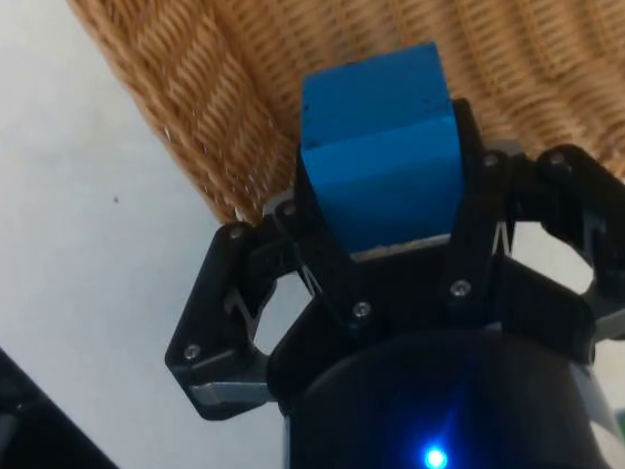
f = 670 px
Q: please estimate depth for pixel column 126, row 180
Answer in mm.
A: 391
Q: Give me the direct distance from pixel column 465, row 20 to pixel column 100, row 94. Answer in mm.
A: 189
Q: Judging from the image, how far is pixel column 192, row 432 from pixel column 149, row 31 in mm?
A: 364
